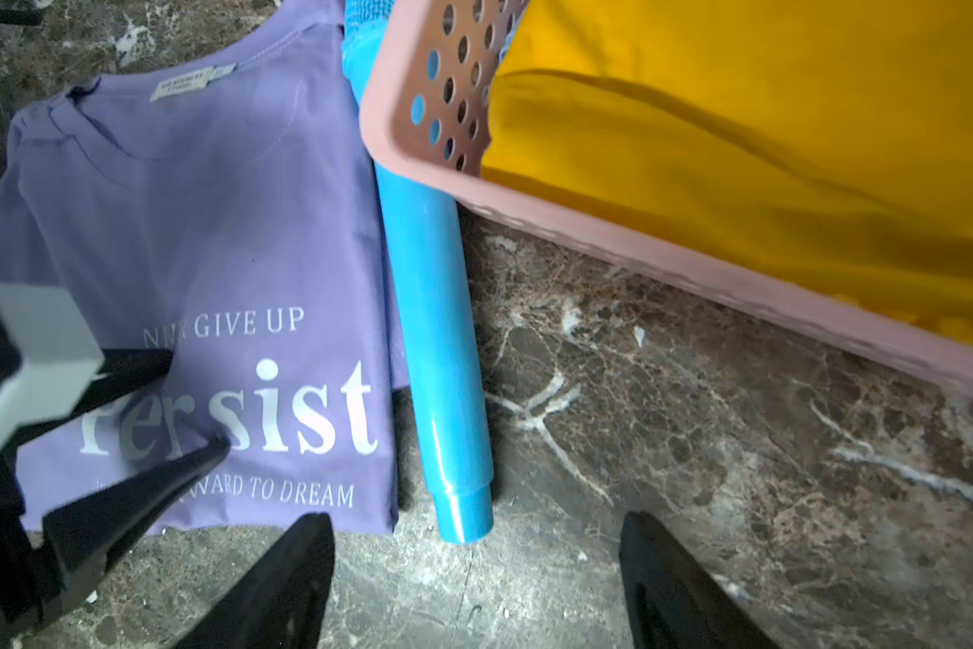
<question>lateral/vertical alignment correction for the lilac shirt located at (196, 207)
(in millimetres)</question>
<answer>156 left / 28 up</answer>
<question>gap between jaw tips and the yellow shirt located at (784, 94)? (in millimetres)</question>
<answer>169</answer>
<question>Which horizontal and vertical shift centers the end effector on the blue microphone? (in millimetres)</question>
<answer>21 left / 37 up</answer>
